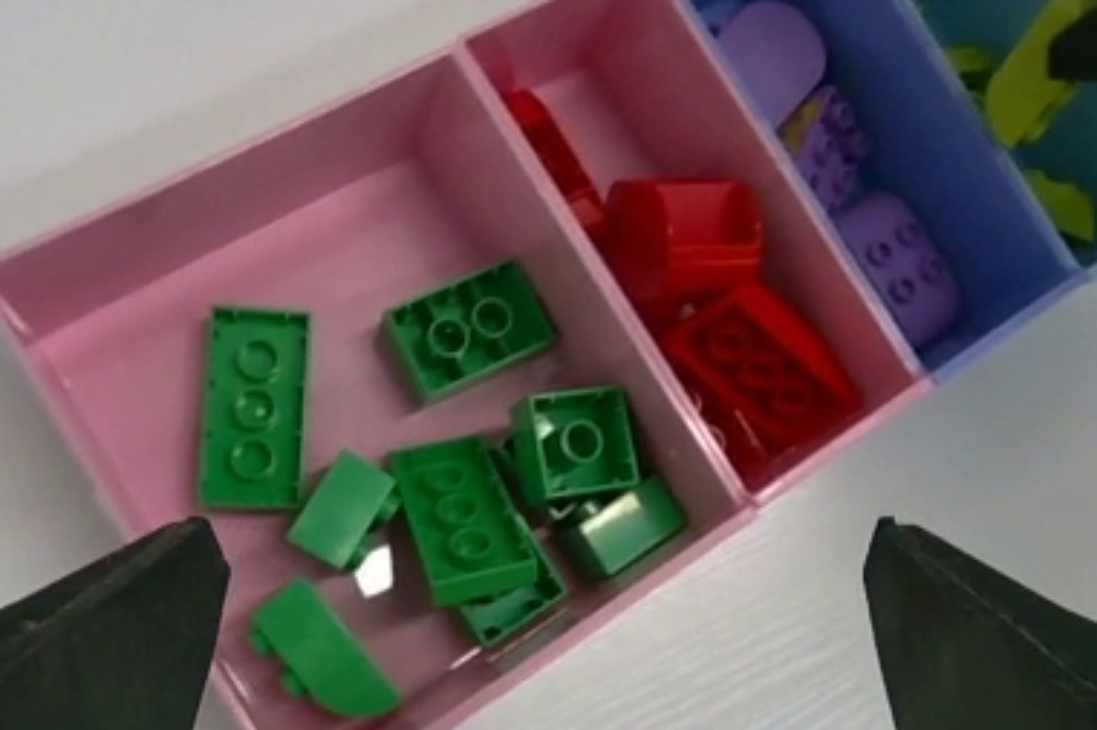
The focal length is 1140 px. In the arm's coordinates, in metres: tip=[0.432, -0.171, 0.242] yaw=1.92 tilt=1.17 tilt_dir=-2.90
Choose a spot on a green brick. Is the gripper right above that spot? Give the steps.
Green brick: pixel (249, 468)
Going straight down, the gripper lands at: (390, 658)
Gap right in the picture ~ -0.047 m
Gap up in the picture ~ 0.057 m
Picture right, in the arm's axes = (cos(yaw), sin(yaw)) = (cos(1.92), sin(1.92)) = (-0.342, 0.940)
Picture up, in the arm's axes = (-sin(yaw), cos(yaw)) = (-0.940, -0.342)
Move = gap right * picture right + gap up * picture up = -0.047 * (-0.342, 0.940) + 0.057 * (-0.940, -0.342) = (-0.038, -0.064) m
New position = tip + move = (0.432, -0.171) + (-0.038, -0.064) = (0.394, -0.235) m
Length of the move = sqrt((-0.038)**2 + (-0.064)**2) = 0.074 m
Lined up (within 0.02 m)? 0.074 >= 0.02, so no
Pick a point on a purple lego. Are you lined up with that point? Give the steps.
Purple lego: pixel (910, 275)
Going straight down, the gripper lands at: (390, 658)
Gap right in the picture ~ 0.183 m
Gap up in the picture ~ 0.139 m
Picture right, in the arm's axes = (cos(yaw), sin(yaw)) = (cos(1.92), sin(1.92)) = (-0.342, 0.940)
Picture up, in the arm's axes = (-sin(yaw), cos(yaw)) = (-0.940, -0.342)
Move = gap right * picture right + gap up * picture up = 0.183 * (-0.342, 0.940) + 0.139 * (-0.940, -0.342) = (-0.193, 0.124) m
New position = tip + move = (0.432, -0.171) + (-0.193, 0.124) = (0.239, -0.047) m
Length of the move = sqrt((-0.193)**2 + 0.124**2) = 0.229 m
Lined up (within 0.02 m)? 0.229 >= 0.02, so no
